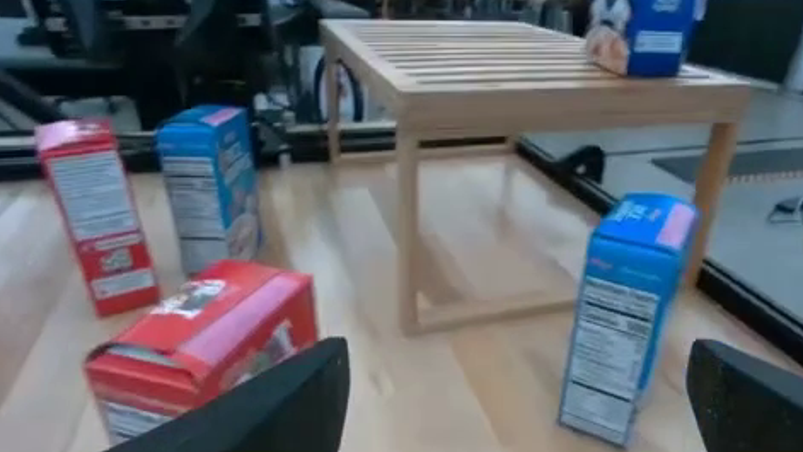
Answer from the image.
Operator: wrist camera: gripper needs up or down to point at the red box at pixel column 75, row 144?
Robot: up
Operator: What's the along-axis gap between the gripper tips and the red box at pixel column 75, row 144? No need to be exact.
Robot: about 10 inches
Operator: What's the distance between the gripper's fingertips and the blue cereal box at pixel column 640, row 241? No need to be exact.
Robot: about 7 inches
Operator: how much to nudge the hand left or right for the red box at pixel column 75, row 144
No need to be exact.
Robot: 10 inches left
